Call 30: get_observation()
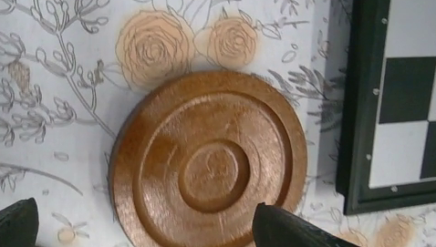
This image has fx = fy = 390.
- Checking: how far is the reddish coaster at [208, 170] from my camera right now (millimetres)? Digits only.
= 207
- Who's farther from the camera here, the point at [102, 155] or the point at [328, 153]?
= point at [328, 153]
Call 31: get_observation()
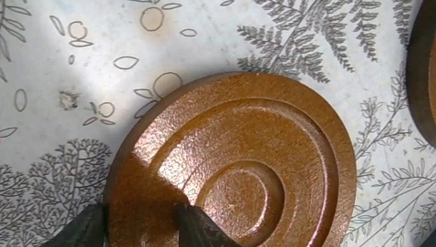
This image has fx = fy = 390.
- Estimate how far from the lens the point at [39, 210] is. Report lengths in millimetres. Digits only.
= 133
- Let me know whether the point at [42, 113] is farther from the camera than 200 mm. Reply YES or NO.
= NO
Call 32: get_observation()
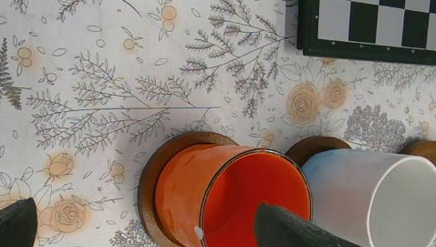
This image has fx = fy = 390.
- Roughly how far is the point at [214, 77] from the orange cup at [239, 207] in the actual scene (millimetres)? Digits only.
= 112
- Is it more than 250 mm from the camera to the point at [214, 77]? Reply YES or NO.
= YES
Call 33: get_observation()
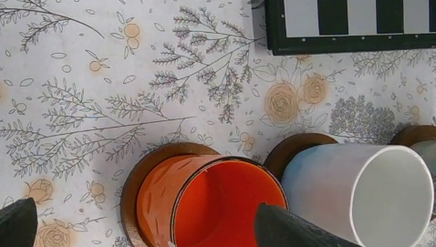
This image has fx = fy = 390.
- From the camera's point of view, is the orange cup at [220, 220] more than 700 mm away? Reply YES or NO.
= NO
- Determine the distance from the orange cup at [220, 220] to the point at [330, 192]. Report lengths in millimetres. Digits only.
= 89
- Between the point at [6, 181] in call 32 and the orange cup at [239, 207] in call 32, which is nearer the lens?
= point at [6, 181] in call 32
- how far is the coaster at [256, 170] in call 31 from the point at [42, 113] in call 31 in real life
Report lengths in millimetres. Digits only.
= 86
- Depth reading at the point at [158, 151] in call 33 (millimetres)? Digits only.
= 317
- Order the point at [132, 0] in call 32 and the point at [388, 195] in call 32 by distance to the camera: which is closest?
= point at [132, 0] in call 32
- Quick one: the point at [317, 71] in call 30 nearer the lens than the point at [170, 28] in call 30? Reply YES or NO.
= NO
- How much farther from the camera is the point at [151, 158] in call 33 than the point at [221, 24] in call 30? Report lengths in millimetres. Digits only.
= 109
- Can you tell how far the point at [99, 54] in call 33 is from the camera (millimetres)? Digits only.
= 305
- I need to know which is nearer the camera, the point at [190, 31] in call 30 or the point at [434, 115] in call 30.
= point at [190, 31] in call 30
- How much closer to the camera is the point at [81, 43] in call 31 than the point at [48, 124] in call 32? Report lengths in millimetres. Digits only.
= 141
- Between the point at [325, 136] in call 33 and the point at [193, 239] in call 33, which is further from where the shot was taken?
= point at [325, 136] in call 33
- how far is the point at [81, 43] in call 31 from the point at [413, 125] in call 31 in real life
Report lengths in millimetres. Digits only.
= 160
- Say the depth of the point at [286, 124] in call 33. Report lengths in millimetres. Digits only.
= 391
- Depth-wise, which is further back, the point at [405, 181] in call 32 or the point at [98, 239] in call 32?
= point at [405, 181] in call 32
